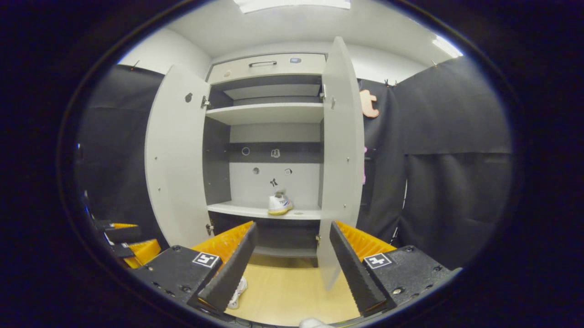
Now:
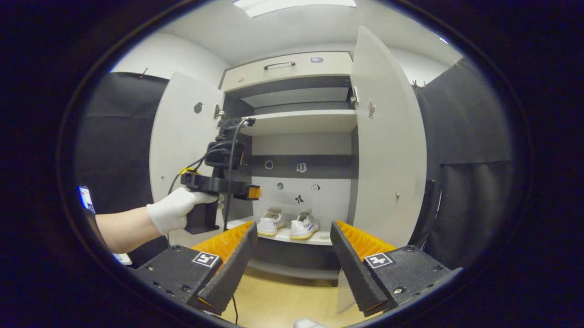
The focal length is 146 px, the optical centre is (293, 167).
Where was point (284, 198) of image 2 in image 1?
[260, 182]
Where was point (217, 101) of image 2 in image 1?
[204, 93]
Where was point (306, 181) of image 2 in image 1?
[280, 166]
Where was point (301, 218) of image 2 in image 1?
[277, 196]
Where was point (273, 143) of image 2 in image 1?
[250, 132]
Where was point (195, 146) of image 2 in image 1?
[185, 135]
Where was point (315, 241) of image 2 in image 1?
[291, 216]
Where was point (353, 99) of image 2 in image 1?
[321, 95]
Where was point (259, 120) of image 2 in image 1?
[238, 110]
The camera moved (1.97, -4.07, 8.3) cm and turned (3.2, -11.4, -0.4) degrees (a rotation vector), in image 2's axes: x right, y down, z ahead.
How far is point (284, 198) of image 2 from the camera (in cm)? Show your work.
Same point in image 1: (260, 182)
Lens distortion: small
With the camera's turn undone = (260, 182) rotated by (-3.2, 11.4, 0.4) degrees = (289, 190)
Shift in y = 190 - 198 = -8 px, too small to triangulate
Depth by eye ≈ 71.0 cm
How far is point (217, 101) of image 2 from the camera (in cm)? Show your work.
Same point in image 1: (204, 93)
Lens distortion: too large to triangulate
Depth by eye ≈ 45.0 cm
